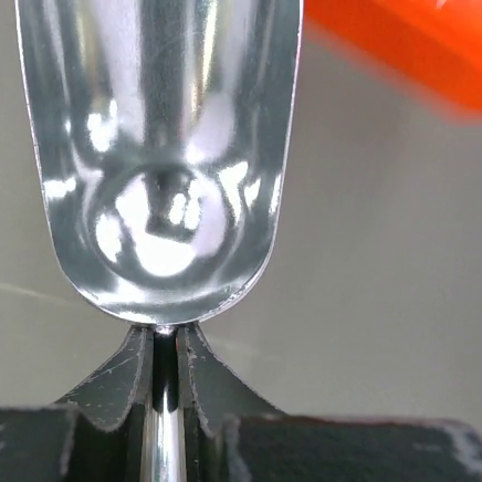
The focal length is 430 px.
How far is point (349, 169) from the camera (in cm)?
20.8
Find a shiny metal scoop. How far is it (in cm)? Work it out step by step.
Pixel: (161, 98)
Edge pixels: (38, 161), (284, 161)
Size in the image = 284 - 38 = 246 px
True size ~ 6.4 cm
Distance = focal length * true size / size in the image = 430 * 6.4 / 246 = 11.2 cm
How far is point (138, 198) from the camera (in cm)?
11.2
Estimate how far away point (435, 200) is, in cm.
21.3
